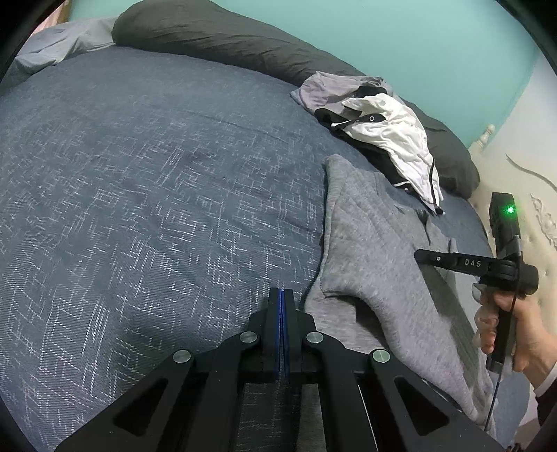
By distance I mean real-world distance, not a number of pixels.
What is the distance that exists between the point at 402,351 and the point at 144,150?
30.0 cm

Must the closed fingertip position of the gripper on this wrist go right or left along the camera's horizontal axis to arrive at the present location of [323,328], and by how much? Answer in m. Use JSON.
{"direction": "right", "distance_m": 0.027}

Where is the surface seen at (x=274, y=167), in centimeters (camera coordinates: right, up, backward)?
(-1.2, 8.1, -24.7)

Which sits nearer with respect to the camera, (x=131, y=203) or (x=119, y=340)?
(x=119, y=340)

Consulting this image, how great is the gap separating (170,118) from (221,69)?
0.385 meters

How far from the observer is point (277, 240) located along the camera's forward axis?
179 millimetres

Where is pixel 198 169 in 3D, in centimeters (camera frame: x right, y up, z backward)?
(-8.1, 6.2, -18.6)

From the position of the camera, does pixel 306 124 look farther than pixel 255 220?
Yes

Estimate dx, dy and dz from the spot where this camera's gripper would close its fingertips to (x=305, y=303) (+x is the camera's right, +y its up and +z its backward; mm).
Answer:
(15, -13, -17)

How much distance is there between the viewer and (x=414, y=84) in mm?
688

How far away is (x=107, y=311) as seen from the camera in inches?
3.34

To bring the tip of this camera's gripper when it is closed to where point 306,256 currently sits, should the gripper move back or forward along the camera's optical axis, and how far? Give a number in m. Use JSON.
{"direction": "forward", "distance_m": 0.053}

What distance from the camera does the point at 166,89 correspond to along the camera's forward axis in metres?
0.271

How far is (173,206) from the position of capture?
0.490ft

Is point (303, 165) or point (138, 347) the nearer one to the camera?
point (138, 347)

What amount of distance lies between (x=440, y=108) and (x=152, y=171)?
49.83 inches

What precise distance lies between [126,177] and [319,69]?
2.254ft

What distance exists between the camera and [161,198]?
0.484 ft

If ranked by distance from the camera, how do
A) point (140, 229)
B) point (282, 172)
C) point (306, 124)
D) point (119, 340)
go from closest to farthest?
point (119, 340) < point (140, 229) < point (282, 172) < point (306, 124)

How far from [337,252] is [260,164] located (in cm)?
13.4

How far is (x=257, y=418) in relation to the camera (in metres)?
0.090

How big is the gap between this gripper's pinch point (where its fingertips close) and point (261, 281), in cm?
2.3

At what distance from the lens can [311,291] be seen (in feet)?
0.497

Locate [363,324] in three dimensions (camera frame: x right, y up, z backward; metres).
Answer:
(0.063, -0.071, -0.154)

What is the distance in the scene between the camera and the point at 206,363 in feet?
0.214

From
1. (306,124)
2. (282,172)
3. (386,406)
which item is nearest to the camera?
(386,406)

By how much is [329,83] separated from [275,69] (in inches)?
7.26
